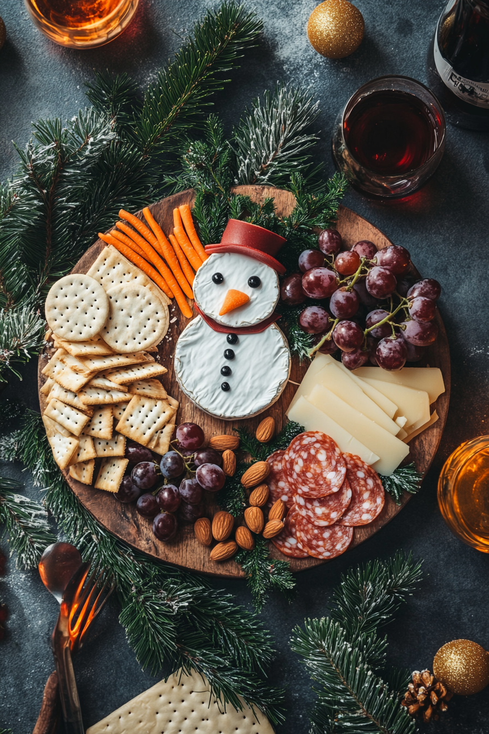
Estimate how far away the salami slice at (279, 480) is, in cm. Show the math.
Edges: (284, 450), (286, 507)
True span: about 5.2 cm
Apparent span = sqrt((286 - 284)^2 + (507 - 450)^2) = 57 px
Focal length: about 970 px
Distance = focal length * true span / apparent span = 970 * 5.2 / 57 = 88.5 cm
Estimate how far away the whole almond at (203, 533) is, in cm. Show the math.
Edges: (201, 517), (205, 546)
True span: about 2.6 cm
Apparent span = sqrt((205 - 201)^2 + (546 - 517)^2) = 29 px
Distance = focal length * true span / apparent span = 970 * 2.6 / 29 = 87.0 cm
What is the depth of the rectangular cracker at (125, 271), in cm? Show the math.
Edges: (101, 251), (166, 306)
True span: about 8.0 cm
Apparent span = sqrt((166 - 101)^2 + (306 - 251)^2) = 85 px
Distance = focal length * true span / apparent span = 970 * 8.0 / 85 = 91.3 cm
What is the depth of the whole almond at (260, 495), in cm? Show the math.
Edges: (260, 484), (260, 506)
True span: about 2.0 cm
Apparent span = 506 - 484 = 22 px
Distance = focal length * true span / apparent span = 970 * 2.0 / 22 = 88.2 cm
